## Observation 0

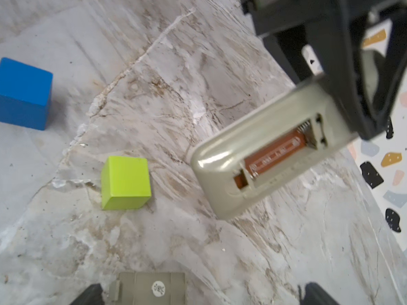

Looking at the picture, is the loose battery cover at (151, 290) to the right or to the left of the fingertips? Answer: Left.
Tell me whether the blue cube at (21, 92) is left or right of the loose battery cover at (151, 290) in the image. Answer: Left.
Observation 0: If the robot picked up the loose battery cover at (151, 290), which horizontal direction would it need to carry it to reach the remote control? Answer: Right.
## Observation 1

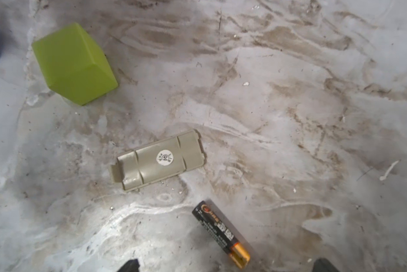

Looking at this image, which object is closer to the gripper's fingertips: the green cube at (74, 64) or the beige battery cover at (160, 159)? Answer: The beige battery cover.
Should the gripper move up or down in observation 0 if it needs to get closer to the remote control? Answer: Up.
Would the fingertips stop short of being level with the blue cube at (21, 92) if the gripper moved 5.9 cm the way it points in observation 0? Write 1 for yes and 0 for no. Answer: 1
